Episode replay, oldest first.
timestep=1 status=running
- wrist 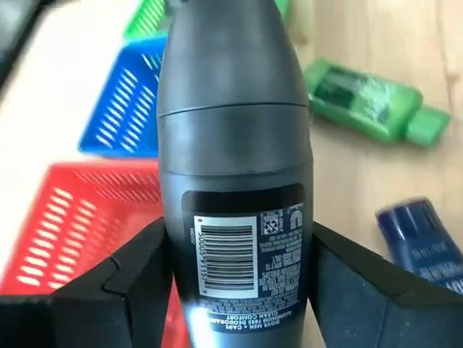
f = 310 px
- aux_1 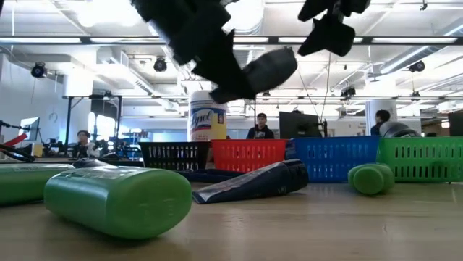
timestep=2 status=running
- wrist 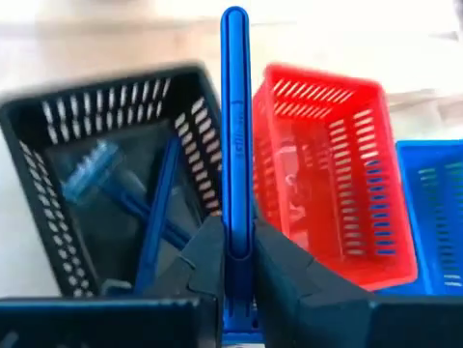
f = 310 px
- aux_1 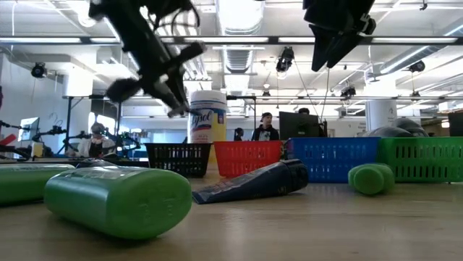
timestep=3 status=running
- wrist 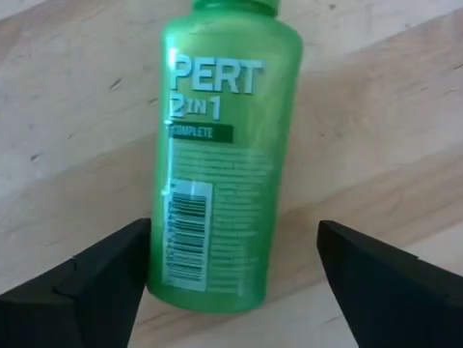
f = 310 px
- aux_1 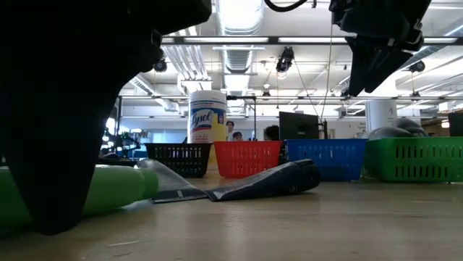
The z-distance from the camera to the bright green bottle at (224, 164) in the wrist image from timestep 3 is 7.8 centimeters.
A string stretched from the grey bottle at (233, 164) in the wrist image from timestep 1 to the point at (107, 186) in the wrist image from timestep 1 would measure 20.2 centimeters.
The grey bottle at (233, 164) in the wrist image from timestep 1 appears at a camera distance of 7.4 centimeters.
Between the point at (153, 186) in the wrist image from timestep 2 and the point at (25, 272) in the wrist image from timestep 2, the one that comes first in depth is the point at (25, 272) in the wrist image from timestep 2.
